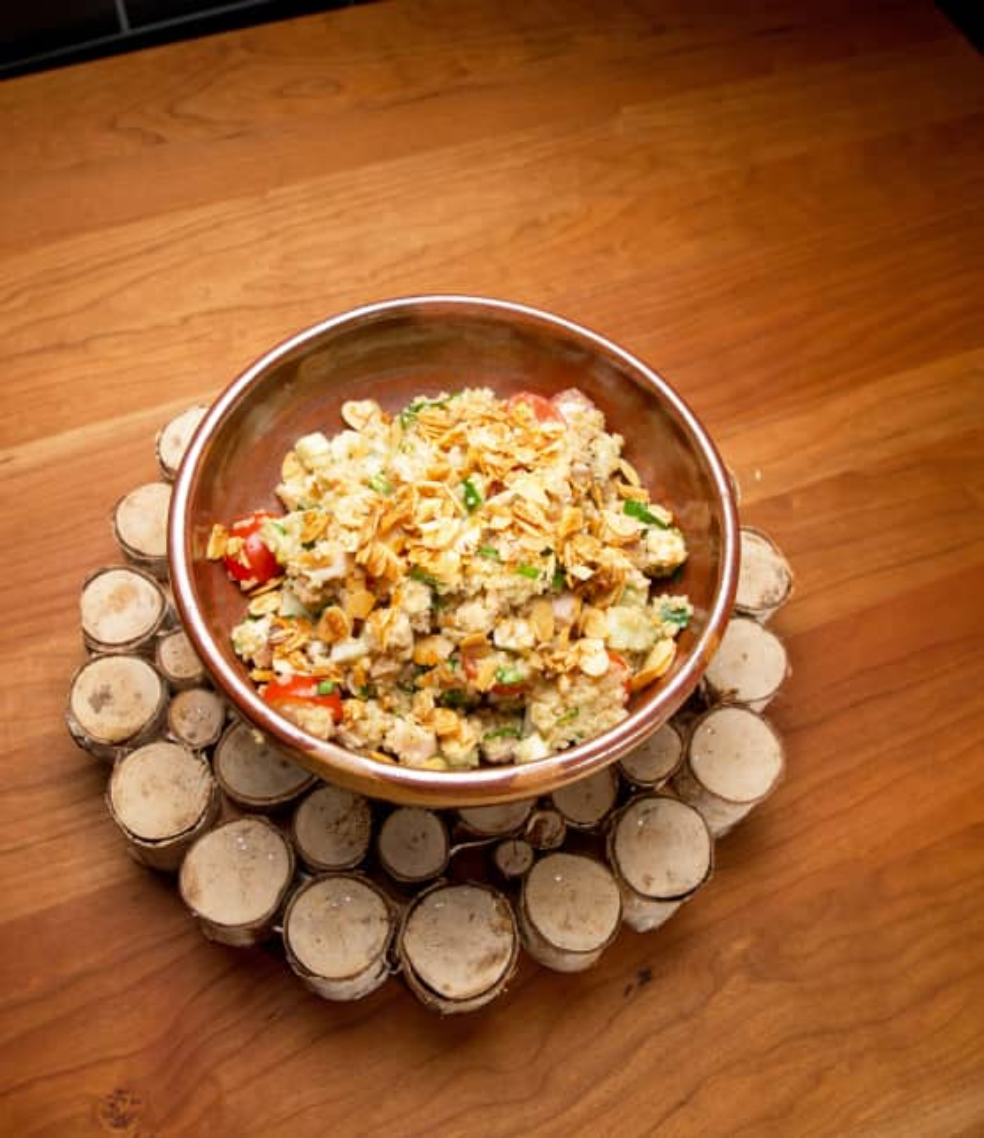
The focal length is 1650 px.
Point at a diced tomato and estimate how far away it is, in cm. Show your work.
Position in the image: (303, 694)
Opposite edges: (266, 687), (340, 701)
Span in the image = sqrt((340 - 266)**2 + (701 - 687)**2) = 75 px
Real span ~ 2.8 cm
Distance from the camera = focal length * real span / span in the image = 1650 * 2.8 / 75 = 61.6 cm
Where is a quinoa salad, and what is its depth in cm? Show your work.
Position in the image: (457, 579)
Opposite edges: (248, 600), (684, 558)
Span in the image = sqrt((684 - 248)**2 + (600 - 558)**2) = 438 px
Real span ~ 16.3 cm
Distance from the camera = focal length * real span / span in the image = 1650 * 16.3 / 438 = 61.4 cm
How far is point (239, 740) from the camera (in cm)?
65.6
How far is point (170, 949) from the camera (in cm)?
65.3
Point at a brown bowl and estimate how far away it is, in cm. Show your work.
Position in the image: (393, 381)
Opposite edges: (181, 471), (733, 530)
Span in the image = sqrt((733 - 181)**2 + (530 - 471)**2) = 555 px
Real span ~ 21.9 cm
Distance from the camera = focal length * real span / span in the image = 1650 * 21.9 / 555 = 65.1 cm
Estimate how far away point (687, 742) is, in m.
0.675
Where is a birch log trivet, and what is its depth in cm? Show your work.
Position in the image: (406, 853)
Opposite edges: (76, 742), (724, 832)
Span in the image = sqrt((724 - 76)**2 + (832 - 742)**2) = 654 px
Real span ~ 25.7 cm
Distance from the camera = focal length * real span / span in the image = 1650 * 25.7 / 654 = 64.8 cm
